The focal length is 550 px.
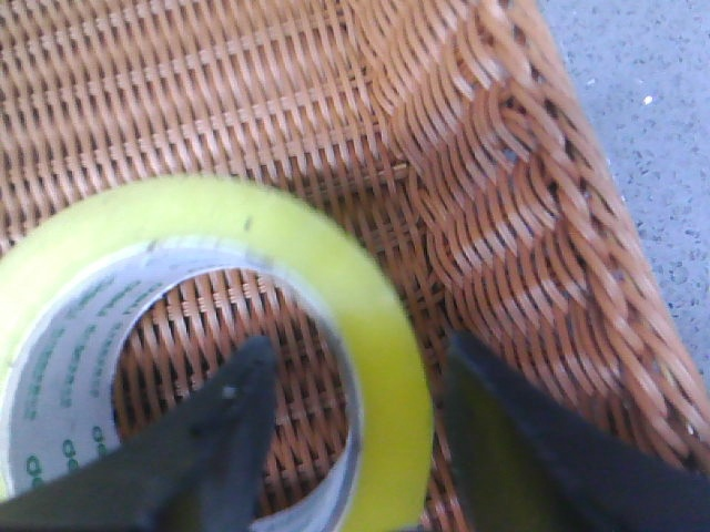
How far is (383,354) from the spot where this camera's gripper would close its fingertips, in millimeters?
14

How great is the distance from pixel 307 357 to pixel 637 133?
0.145m

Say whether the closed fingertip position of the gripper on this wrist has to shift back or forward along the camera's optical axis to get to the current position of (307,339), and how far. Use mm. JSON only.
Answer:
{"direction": "forward", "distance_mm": 62}

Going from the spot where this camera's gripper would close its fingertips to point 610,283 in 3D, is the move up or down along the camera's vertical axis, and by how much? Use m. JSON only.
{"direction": "up", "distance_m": 0.024}

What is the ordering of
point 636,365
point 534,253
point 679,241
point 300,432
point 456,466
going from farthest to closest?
point 679,241, point 300,432, point 534,253, point 636,365, point 456,466

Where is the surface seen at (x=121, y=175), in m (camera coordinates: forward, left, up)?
(0.195, 0.083, 0.024)

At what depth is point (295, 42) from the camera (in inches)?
7.96

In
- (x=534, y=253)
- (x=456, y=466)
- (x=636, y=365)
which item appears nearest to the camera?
(x=456, y=466)

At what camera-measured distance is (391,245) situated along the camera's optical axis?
0.185 metres

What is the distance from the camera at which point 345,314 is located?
0.421 ft

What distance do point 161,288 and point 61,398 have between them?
0.041 m

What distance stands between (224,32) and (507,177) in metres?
0.121

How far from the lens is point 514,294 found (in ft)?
0.507

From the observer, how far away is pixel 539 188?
0.460 feet

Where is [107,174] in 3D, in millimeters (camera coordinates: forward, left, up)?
(195, 88, 25)

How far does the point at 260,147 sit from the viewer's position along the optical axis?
0.196m

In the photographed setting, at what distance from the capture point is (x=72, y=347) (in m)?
0.147

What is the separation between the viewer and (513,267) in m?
0.153

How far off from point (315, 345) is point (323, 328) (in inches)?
1.93

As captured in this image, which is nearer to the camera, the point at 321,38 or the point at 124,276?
the point at 124,276

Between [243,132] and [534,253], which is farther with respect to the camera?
[243,132]

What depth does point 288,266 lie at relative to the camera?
0.430 feet

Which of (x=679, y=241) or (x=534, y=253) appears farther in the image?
(x=679, y=241)

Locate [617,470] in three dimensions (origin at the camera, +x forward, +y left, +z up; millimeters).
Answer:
(64, -30, -26)

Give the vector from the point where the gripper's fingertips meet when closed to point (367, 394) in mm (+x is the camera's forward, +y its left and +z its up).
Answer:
(8, -3, -1)

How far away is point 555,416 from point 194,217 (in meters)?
0.092
